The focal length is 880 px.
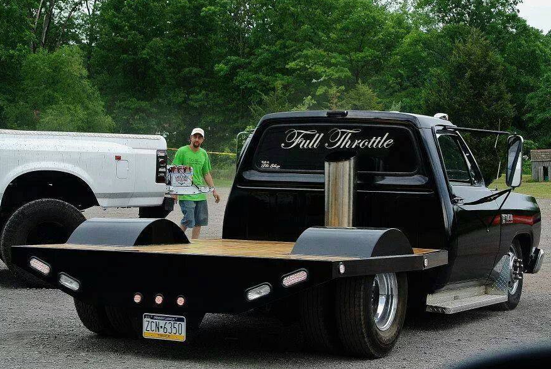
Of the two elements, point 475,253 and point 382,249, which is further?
point 475,253

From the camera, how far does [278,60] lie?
63.1m

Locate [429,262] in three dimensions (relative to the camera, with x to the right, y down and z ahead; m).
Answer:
(1.14, 0.58, 6.52)

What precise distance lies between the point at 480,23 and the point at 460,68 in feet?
43.5

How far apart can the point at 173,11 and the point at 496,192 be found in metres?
57.9

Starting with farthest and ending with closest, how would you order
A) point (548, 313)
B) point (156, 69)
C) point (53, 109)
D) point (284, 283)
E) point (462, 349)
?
point (156, 69) → point (53, 109) → point (548, 313) → point (462, 349) → point (284, 283)

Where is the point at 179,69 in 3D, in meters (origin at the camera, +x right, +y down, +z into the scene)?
(-7.08, -8.50, 65.04)

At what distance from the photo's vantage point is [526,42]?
70.3 m

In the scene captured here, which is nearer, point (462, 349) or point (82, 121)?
point (462, 349)

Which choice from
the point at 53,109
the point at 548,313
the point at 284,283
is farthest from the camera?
the point at 53,109

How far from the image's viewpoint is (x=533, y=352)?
206cm

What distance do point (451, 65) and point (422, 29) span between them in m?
13.4

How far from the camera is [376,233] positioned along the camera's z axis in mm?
5954

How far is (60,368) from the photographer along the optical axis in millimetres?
5750

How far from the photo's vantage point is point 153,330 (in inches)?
238

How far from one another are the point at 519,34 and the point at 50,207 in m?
65.6

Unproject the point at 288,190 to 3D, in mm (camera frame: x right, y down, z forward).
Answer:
(114, 50, 7786)

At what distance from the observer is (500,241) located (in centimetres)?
836

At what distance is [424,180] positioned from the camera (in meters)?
7.35

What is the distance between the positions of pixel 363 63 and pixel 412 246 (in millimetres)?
58671

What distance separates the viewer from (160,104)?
65.5m

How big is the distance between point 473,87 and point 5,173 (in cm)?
5123

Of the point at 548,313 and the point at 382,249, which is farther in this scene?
the point at 548,313
